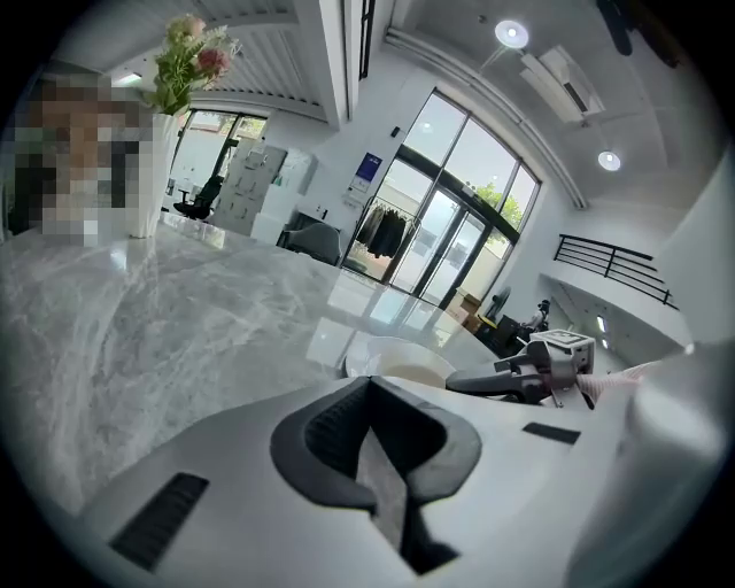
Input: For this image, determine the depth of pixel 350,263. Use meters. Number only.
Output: 3.50
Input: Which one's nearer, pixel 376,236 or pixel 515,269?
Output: pixel 376,236
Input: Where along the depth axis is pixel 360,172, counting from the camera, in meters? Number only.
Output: 2.64
